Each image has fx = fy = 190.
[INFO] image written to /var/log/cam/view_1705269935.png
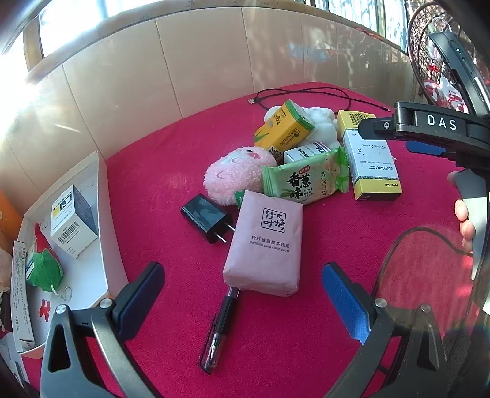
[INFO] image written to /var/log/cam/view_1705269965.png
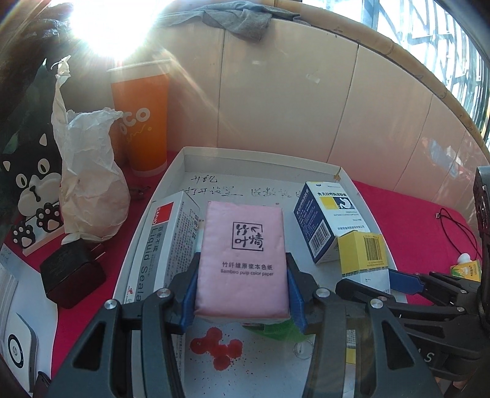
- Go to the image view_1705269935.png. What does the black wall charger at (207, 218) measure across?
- 2.6 cm
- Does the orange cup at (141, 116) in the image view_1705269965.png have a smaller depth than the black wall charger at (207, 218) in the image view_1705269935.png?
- no
